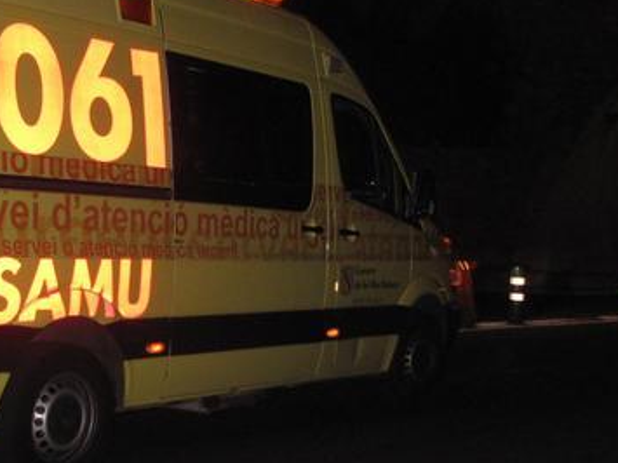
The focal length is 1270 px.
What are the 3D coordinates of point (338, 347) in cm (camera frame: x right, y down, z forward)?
(21, 82, 894)

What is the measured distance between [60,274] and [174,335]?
1048 millimetres

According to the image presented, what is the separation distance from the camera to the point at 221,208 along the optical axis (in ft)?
25.0

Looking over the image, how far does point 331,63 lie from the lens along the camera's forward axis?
9048mm

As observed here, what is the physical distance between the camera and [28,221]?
624cm

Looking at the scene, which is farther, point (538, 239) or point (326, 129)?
point (538, 239)

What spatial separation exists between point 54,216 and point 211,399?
217 cm

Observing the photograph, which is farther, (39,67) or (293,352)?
(293,352)

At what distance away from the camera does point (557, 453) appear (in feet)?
26.9

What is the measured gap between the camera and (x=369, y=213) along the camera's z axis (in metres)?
9.23

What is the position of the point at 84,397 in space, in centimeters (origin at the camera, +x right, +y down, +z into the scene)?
(-120, 89, 679)

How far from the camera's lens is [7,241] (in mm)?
6132

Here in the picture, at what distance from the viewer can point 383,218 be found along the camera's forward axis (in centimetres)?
944

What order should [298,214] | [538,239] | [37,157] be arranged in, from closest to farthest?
[37,157]
[298,214]
[538,239]

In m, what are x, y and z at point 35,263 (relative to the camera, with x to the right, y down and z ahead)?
(-1.35, 0.16, 6.29)

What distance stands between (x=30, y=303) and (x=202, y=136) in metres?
1.68

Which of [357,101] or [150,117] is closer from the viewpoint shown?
[150,117]

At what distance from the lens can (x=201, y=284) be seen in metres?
7.45

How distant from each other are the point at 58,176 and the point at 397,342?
13.3 ft

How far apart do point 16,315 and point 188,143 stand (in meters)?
1.64

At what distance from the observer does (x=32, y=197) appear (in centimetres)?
626

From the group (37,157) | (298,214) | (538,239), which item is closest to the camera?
(37,157)

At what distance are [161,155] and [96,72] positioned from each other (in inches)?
25.8
